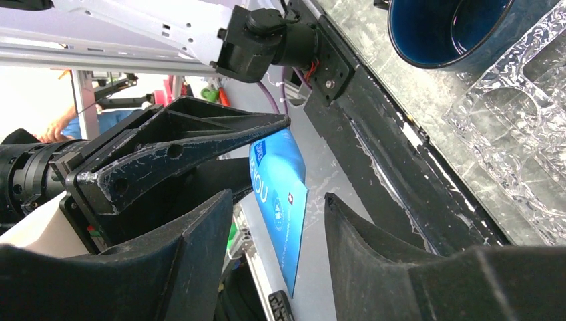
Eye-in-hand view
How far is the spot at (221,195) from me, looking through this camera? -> Approximately 0.130 metres.
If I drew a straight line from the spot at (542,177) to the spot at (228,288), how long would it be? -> roughly 0.979 metres
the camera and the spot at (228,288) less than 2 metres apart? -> Yep
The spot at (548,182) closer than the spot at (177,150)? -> Nope
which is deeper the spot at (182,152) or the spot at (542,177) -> The more distant is the spot at (542,177).
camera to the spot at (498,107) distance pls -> Estimated at 0.246 metres.
